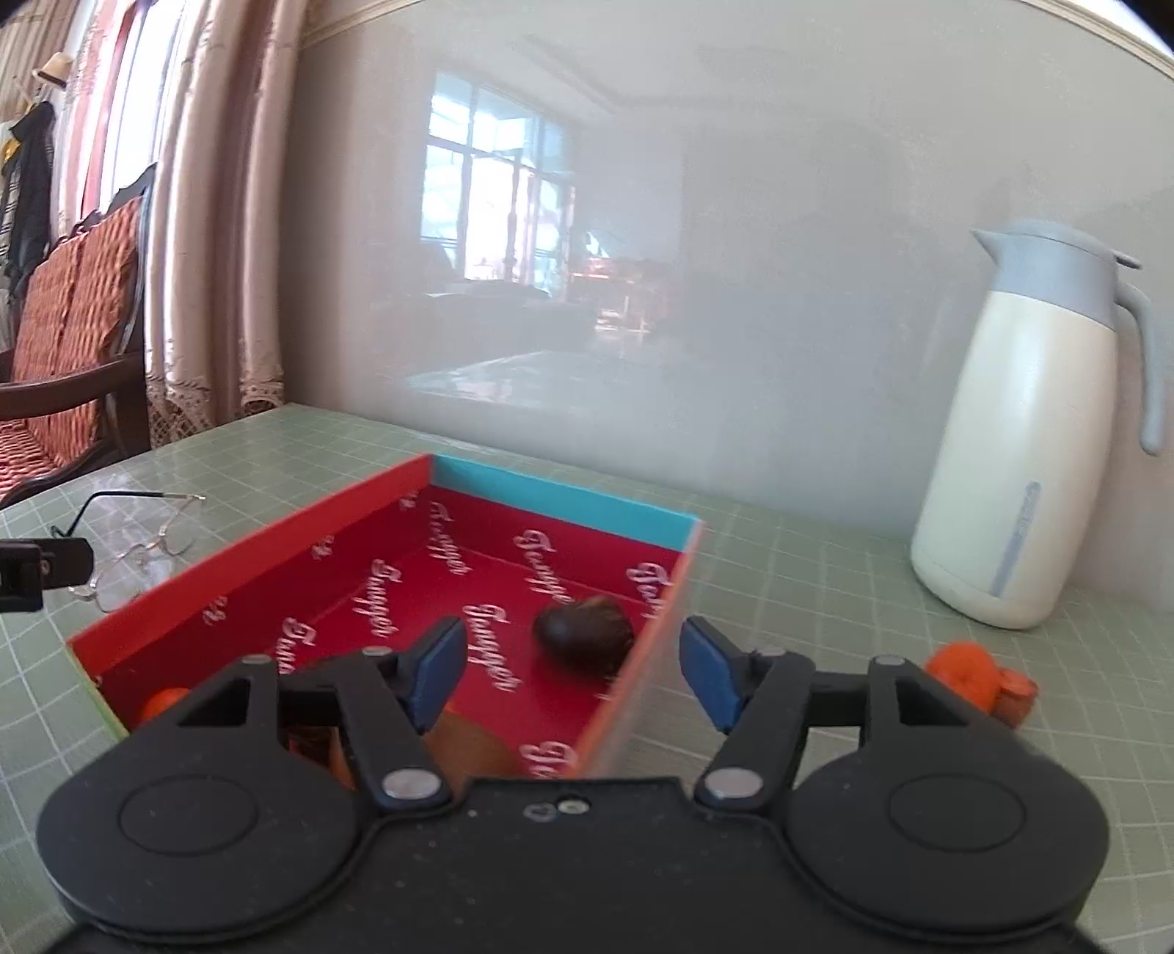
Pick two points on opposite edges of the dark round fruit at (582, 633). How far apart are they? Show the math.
True span ≈ 3.8 cm
Edges: (563, 669), (605, 594)
Apparent span = √((605 − 563)² + (669 − 594)²) = 86 px
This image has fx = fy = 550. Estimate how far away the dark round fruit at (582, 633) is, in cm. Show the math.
Distance = focal length × true span ÷ apparent span = 550 × 3.8 ÷ 86 = 24.3 cm
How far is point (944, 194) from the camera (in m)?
0.302
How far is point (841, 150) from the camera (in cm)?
32.7
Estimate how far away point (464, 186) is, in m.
0.475
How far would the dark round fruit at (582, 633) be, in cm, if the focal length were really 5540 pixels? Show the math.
Distance = focal length × true span ÷ apparent span = 5540 × 3.8 ÷ 86 = 244.8 cm
